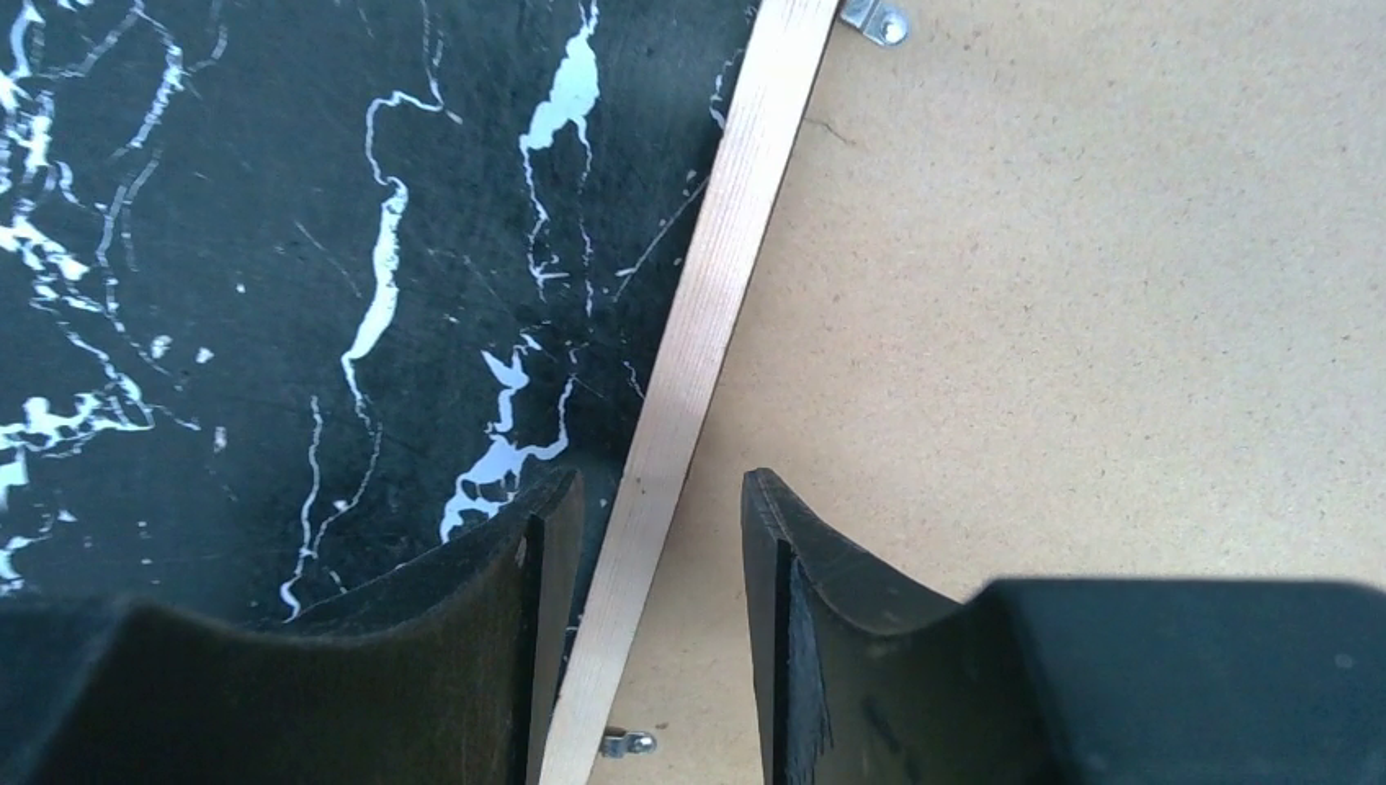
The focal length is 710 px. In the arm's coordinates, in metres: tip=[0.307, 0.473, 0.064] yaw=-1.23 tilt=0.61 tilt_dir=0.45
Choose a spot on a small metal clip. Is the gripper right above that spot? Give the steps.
Small metal clip: pixel (623, 743)
Where the gripper would land: (667, 449)
Offset right in the picture ≈ -0.016 m
Offset up in the picture ≈ -0.095 m
Picture right, in the arm's axes = (cos(yaw), sin(yaw)) = (cos(-1.23), sin(-1.23)) = (0.334, -0.942)
Picture up, in the arm's axes = (-sin(yaw), cos(yaw)) = (0.942, 0.334)
Move = offset right · picture right + offset up · picture up = -0.016 · (0.334, -0.942) + (-0.095) · (0.942, 0.334) = (-0.095, -0.017) m
Target = tip + move = (0.307, 0.473) + (-0.095, -0.017) = (0.212, 0.456) m
Length of the move = √((-0.095)² + (-0.017)²) = 0.097 m
Lined up (within 0.02 m)? 0.097 ≥ 0.02, so no
